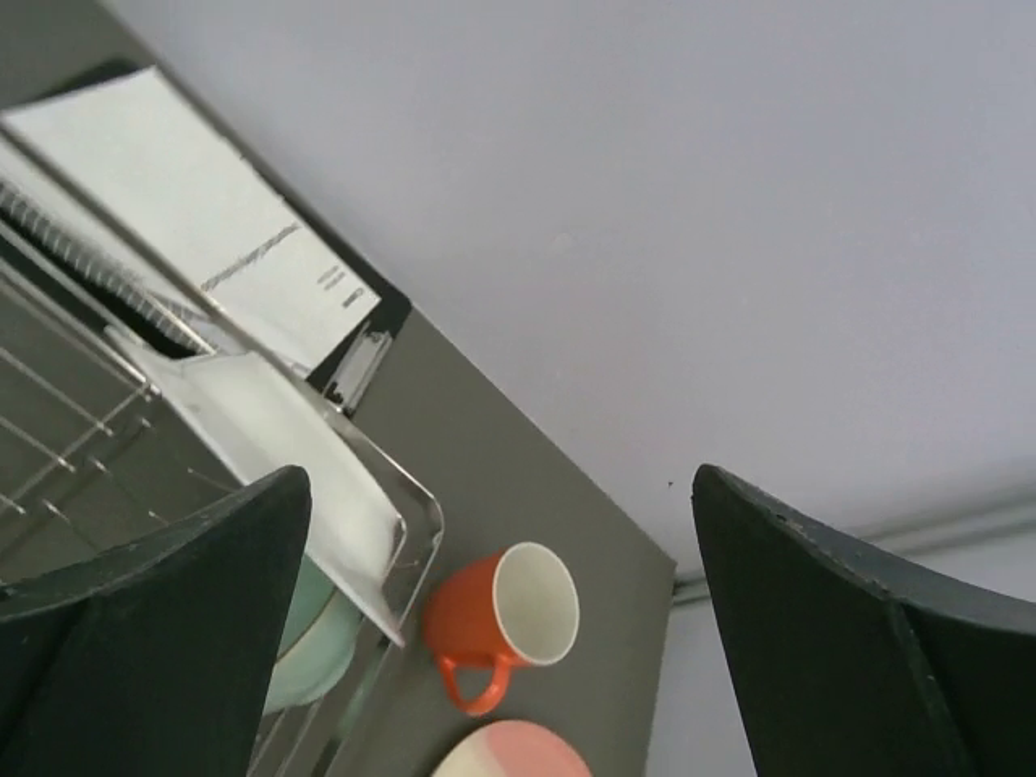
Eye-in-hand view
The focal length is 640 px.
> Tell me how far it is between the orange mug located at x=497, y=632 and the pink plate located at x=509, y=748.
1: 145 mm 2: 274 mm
1
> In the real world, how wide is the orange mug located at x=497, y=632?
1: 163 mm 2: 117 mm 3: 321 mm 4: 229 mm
2
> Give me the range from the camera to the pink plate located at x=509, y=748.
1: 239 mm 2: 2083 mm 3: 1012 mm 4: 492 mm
4
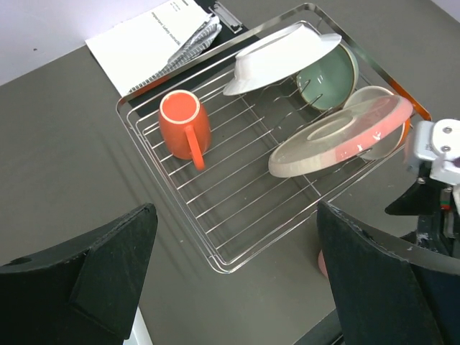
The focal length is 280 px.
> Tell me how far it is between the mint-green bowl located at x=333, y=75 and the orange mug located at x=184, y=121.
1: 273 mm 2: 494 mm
1
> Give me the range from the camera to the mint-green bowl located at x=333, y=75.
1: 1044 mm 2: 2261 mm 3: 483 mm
3
